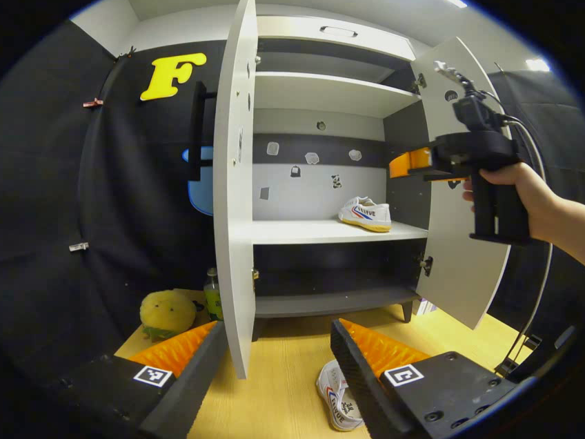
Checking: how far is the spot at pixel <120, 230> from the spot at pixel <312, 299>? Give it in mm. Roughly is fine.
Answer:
~810 millimetres
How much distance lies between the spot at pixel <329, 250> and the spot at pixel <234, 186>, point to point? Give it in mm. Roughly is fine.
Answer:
~551 millimetres
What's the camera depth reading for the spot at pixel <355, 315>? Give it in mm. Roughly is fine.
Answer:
~629 millimetres
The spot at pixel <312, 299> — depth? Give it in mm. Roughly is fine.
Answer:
~534 millimetres
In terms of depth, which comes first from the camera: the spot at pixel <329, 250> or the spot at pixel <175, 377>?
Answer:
The spot at pixel <175, 377>
